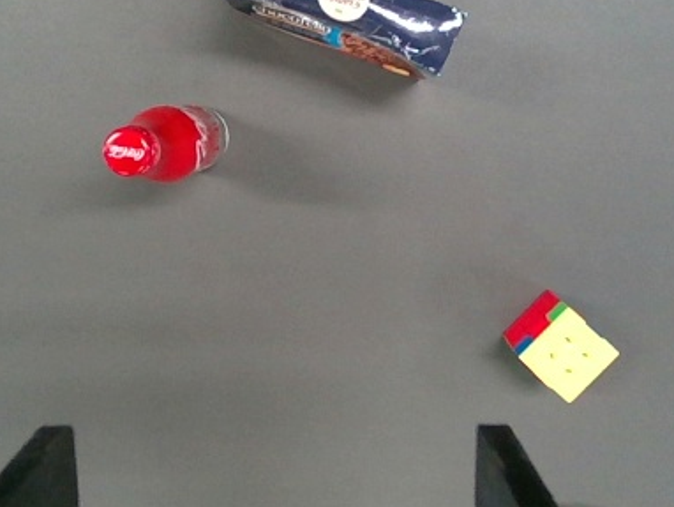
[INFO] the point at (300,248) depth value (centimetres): 57.6
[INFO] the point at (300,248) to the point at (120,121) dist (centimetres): 18.4
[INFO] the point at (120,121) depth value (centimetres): 55.2
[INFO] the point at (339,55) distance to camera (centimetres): 54.3
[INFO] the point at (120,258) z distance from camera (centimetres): 57.6
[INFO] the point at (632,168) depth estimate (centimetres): 56.6
